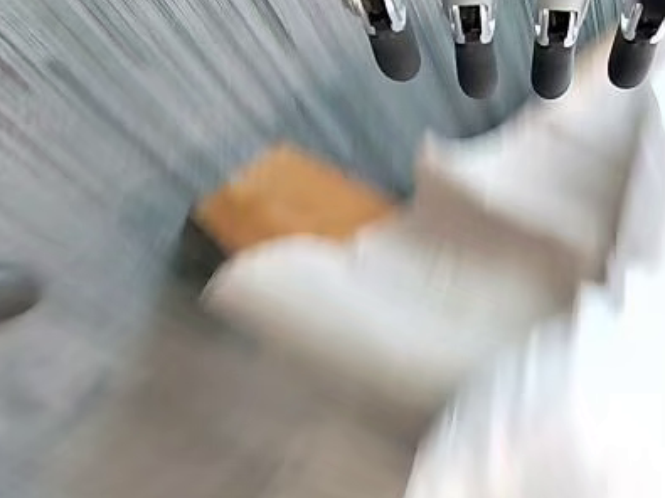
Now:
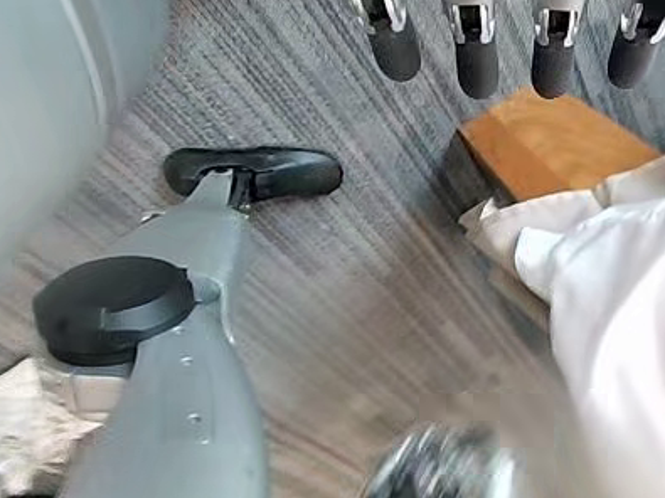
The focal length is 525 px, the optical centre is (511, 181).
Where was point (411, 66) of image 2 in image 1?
on the gripper
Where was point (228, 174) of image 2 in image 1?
out of view
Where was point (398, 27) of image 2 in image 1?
on the gripper
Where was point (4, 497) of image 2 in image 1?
out of view
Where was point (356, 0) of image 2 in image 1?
on the gripper
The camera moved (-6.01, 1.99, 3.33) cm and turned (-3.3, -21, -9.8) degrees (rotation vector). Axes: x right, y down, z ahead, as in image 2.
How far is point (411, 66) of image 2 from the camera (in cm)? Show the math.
Match in image 1: it moves with the camera, so can't triangulate
Depth ≈ 17.2 cm
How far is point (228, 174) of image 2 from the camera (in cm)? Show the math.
Match in image 1: out of view, so can't triangulate
Depth ≈ 64.1 cm
